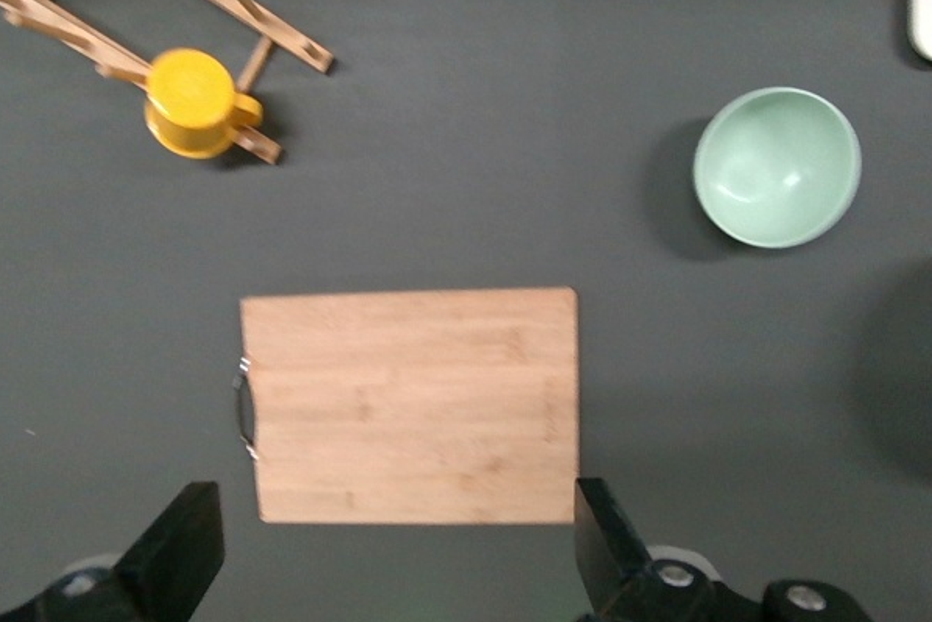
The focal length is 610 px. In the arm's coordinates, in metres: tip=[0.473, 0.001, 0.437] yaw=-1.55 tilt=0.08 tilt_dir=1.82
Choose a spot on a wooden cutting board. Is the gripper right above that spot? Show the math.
Wooden cutting board: pixel (410, 407)
Where the gripper would land: (462, 306)
Offset right in the picture ≈ -0.055 m
Offset up in the picture ≈ -0.102 m
Picture right, in the arm's axes = (cos(yaw), sin(yaw)) = (cos(-1.55), sin(-1.55)) = (0.021, -1.000)
Picture up, in the arm's axes = (-sin(yaw), cos(yaw)) = (1.000, 0.021)
Move = offset right × picture right + offset up × picture up = -0.055 × (0.021, -1.000) + (-0.102) × (1.000, 0.021) = (-0.103, 0.053) m
Goal = tip + move = (0.473, 0.001) + (-0.103, 0.053) = (0.370, 0.054) m
Distance to move = √((-0.103)² + 0.053²) = 0.116 m
Lined up (within 0.02 m)? 0.116 ≥ 0.02, so no
